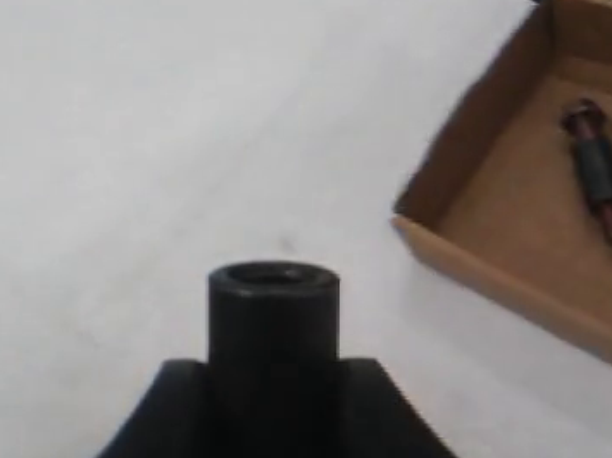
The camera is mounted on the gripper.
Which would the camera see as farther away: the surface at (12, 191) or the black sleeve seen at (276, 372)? the surface at (12, 191)
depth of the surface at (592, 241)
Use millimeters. 404 mm
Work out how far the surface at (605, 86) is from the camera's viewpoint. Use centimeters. 44.3 cm
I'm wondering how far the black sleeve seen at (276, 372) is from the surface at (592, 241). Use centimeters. 32.8 cm
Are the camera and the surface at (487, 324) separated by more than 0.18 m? yes
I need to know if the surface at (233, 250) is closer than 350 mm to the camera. no
